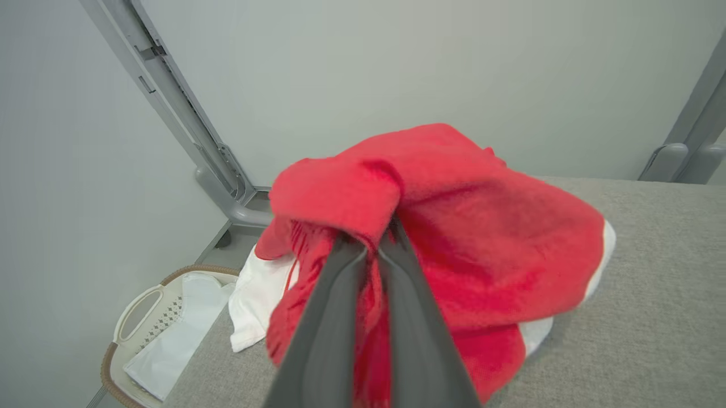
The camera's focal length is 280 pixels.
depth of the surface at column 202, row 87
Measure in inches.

Roughly 25.0 in

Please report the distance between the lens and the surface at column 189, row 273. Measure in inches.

Roughly 21.5 in

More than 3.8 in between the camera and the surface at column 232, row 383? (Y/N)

Y

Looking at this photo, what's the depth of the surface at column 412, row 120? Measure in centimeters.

Roughly 54.3 cm

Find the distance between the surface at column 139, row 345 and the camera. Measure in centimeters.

Roughly 46.7 cm

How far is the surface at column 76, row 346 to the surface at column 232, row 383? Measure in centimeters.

Roughly 45.5 cm

